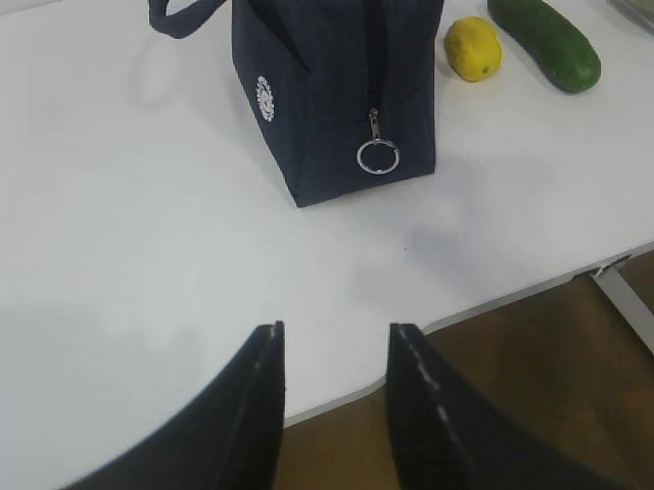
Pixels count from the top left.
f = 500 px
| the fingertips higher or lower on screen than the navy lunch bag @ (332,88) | lower |
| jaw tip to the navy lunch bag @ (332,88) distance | 28.2 cm |
